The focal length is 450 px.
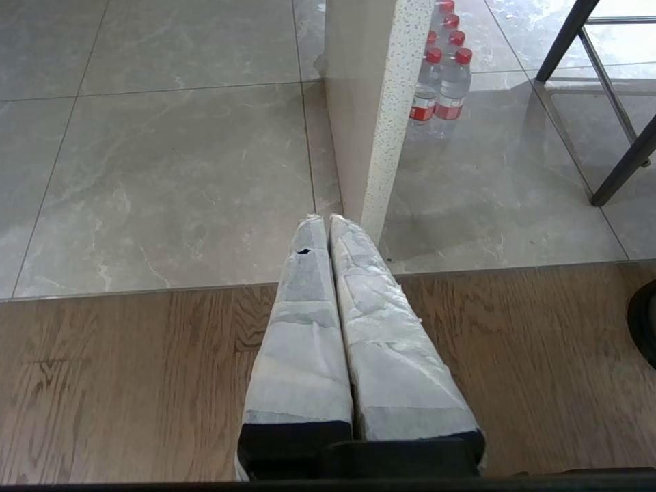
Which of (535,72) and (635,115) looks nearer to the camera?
(635,115)

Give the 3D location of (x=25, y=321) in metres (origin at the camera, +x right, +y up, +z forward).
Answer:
(-0.573, -0.143, 0.788)

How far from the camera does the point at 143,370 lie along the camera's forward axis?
2.471 feet

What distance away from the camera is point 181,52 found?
4.197ft

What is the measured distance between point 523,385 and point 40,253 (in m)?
0.961

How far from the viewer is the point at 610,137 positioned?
44.92 inches

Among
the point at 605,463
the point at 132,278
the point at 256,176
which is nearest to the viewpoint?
the point at 605,463

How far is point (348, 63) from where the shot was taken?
2.586ft

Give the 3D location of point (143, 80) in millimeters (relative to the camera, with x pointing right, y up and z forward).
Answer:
(-516, 460, 1201)

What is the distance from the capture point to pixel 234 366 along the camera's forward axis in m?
0.770

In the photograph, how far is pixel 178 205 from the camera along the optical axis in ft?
3.150

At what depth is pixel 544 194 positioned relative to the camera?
1030 millimetres

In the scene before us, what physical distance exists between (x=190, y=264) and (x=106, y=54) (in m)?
0.811

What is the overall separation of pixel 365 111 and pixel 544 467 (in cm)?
61.6

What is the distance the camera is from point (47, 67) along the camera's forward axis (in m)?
1.221

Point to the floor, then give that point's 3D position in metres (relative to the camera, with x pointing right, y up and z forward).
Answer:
[123, 171], at (-0.483, 0.174, 1.009)

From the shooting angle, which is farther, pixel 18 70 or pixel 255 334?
pixel 18 70

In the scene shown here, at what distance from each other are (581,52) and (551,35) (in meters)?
0.104
